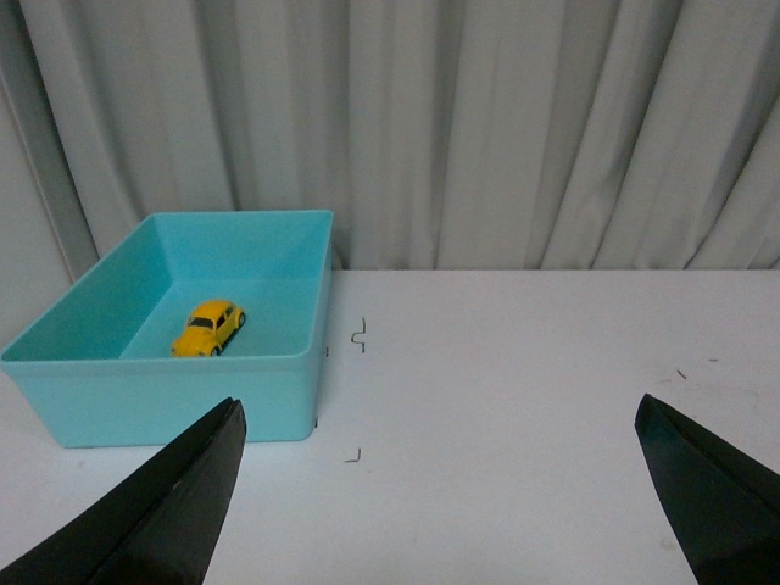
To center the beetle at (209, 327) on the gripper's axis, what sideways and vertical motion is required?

left 191 mm; down 201 mm

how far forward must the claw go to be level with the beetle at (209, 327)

336 mm

